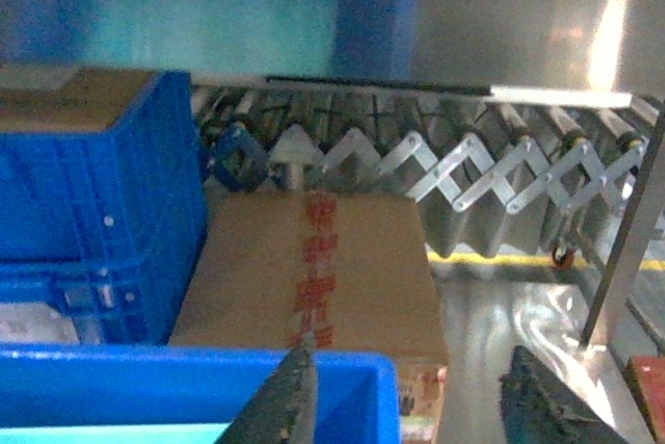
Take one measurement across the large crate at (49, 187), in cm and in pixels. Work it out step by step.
Actual span ≈ 20.1 cm
Edges: (49, 93), (49, 260)
Span in the image = 260 - 93 = 167 px
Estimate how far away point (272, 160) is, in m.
1.07
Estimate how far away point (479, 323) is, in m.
1.07
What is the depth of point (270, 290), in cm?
83.9
